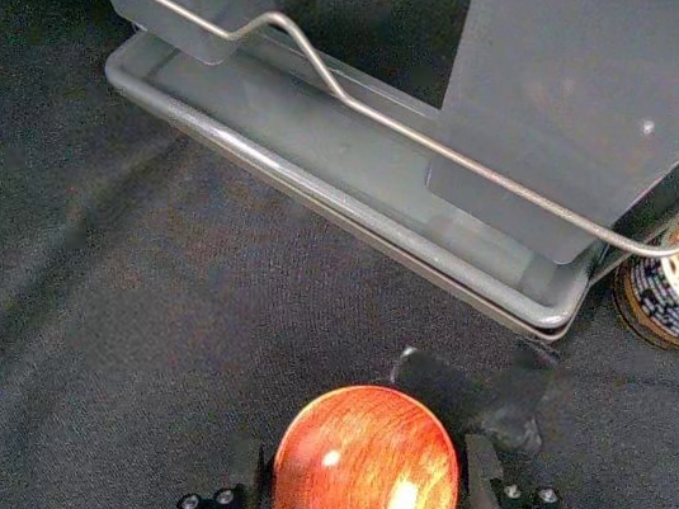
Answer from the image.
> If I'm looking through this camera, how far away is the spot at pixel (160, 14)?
Maybe 190mm.
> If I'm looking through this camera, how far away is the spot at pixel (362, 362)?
Maybe 196mm.
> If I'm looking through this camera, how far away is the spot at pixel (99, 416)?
Maybe 189mm.
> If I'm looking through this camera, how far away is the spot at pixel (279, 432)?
Maybe 188mm.
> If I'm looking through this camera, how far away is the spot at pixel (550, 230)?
Maybe 160mm.
